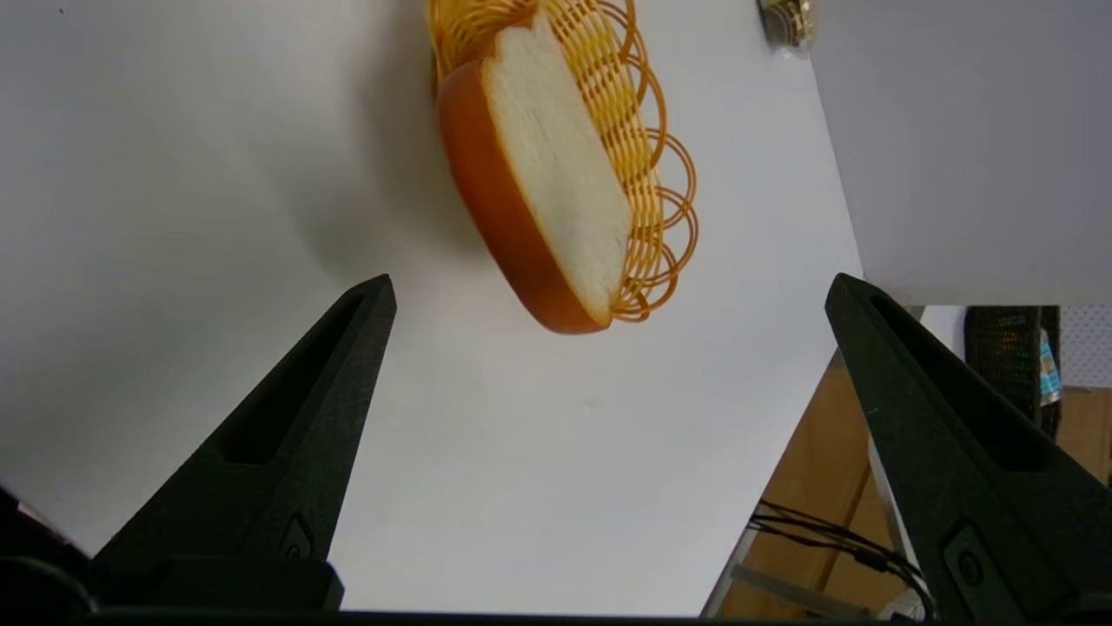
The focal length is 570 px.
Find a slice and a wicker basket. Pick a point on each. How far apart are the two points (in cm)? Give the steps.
Slice: at (534, 176), depth ~ 17.2 cm
Wicker basket: at (608, 55), depth ~ 26.8 cm
Offset across the image ~ 8.8 cm
Depth offset = 26.8 - 17.2 = 9.6 cm
Straight-line distance = sqrt(offset across the image**2 + depth offset**2) = sqrt(8.8**2 + 9.6**2) = 13.0 cm
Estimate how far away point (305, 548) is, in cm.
7.8
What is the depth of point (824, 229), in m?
0.545
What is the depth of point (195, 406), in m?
0.189
